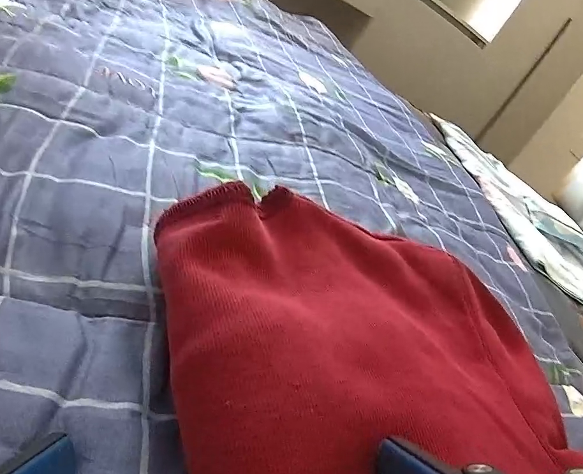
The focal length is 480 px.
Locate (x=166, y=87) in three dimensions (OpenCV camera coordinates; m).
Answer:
(-0.111, -0.144, 0.417)

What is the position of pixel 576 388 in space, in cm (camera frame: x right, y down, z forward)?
(29.6, 13.6, 40.1)

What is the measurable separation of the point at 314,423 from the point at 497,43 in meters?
1.971

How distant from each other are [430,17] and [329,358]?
5.731ft

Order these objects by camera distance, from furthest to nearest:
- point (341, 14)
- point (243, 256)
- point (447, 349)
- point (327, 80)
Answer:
1. point (341, 14)
2. point (327, 80)
3. point (447, 349)
4. point (243, 256)

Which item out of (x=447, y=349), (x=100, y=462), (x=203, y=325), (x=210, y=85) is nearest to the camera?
(x=100, y=462)

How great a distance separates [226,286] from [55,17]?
433mm

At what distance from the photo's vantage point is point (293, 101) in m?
0.501

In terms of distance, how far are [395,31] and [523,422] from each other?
165.2cm

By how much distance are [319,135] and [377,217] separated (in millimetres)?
116

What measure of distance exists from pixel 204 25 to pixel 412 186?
1.280 feet

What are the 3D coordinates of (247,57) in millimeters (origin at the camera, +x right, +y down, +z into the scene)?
(-52, -246, 609)

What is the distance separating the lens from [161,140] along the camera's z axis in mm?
330

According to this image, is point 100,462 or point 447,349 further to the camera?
point 447,349

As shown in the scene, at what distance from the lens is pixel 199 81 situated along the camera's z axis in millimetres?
464

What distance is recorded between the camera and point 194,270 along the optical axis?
18.2cm

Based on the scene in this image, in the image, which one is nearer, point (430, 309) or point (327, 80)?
point (430, 309)

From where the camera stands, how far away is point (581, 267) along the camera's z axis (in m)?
1.012

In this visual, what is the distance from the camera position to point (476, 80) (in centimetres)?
179.1

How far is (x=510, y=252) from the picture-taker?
1.791 ft

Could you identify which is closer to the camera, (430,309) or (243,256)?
(243,256)

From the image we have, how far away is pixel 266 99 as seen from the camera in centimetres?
49.3

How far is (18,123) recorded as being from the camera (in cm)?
25.4
